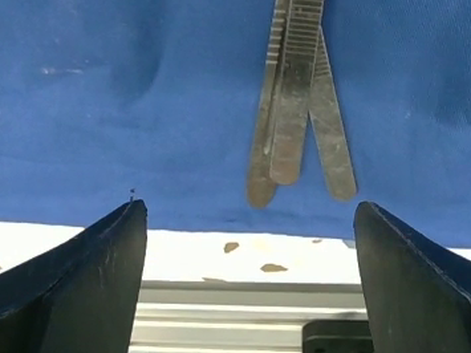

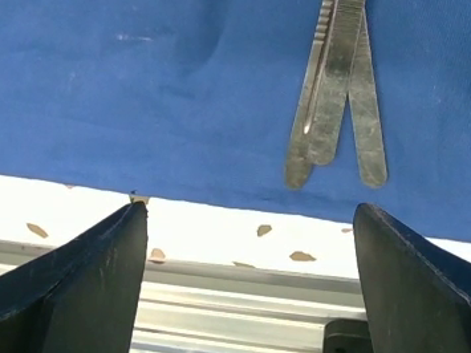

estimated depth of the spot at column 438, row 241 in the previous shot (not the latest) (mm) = 211
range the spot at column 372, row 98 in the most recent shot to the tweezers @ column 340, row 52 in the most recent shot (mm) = 22
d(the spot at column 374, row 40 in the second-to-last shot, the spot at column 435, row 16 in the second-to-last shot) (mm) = 19
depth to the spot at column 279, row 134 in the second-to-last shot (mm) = 186
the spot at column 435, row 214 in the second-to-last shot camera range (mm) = 202
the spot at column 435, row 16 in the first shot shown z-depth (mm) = 149
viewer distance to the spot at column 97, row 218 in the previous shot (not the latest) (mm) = 230
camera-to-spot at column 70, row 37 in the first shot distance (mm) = 166
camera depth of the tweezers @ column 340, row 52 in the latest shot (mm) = 186
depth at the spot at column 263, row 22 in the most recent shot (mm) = 185
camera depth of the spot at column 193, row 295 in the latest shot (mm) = 305
